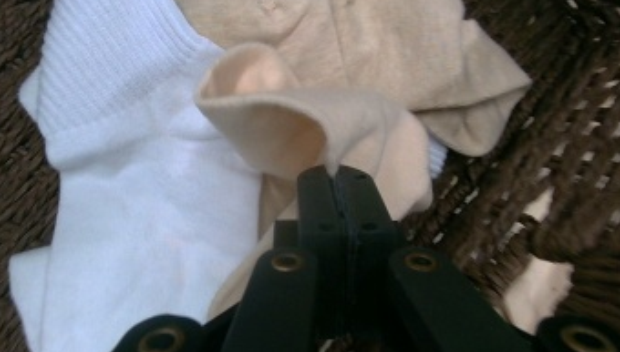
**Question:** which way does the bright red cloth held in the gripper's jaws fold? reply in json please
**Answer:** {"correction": "the cloth in the gripper's jaws isn't bright red, it's beige", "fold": "it curls up and over into a loop above the jaws"}

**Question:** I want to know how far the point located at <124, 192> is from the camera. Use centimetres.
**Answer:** 15.6 cm

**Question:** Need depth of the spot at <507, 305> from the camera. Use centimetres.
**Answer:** 13.3 cm

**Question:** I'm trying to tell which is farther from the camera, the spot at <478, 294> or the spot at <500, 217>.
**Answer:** the spot at <500, 217>

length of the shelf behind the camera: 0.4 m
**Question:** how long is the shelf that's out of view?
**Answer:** the shelf is 0.4 m long.

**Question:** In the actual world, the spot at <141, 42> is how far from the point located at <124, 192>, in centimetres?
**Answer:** 5.9 cm

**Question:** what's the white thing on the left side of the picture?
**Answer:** looks like a white sock

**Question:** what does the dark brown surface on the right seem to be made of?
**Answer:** woven wicker or cord

